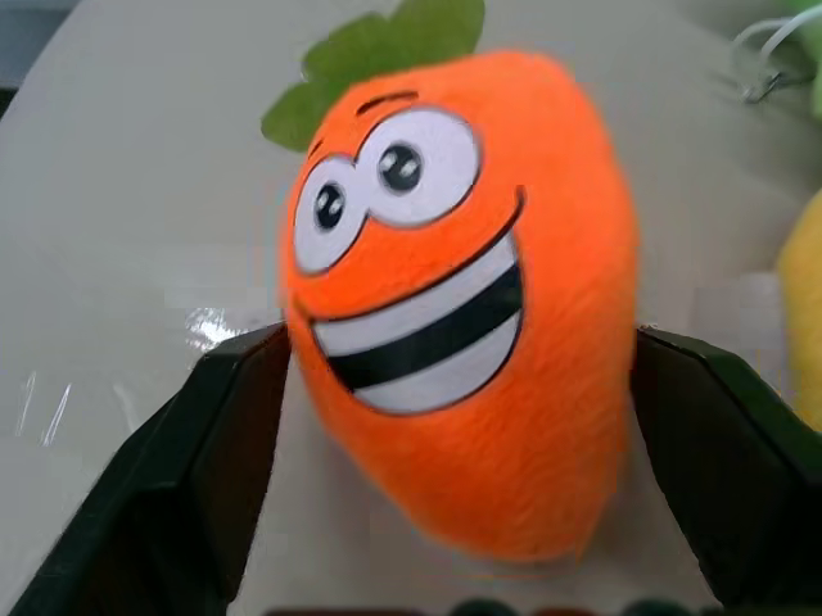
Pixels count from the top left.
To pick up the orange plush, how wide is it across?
approx. 6.2 centimeters
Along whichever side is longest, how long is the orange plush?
approx. 8.9 centimeters
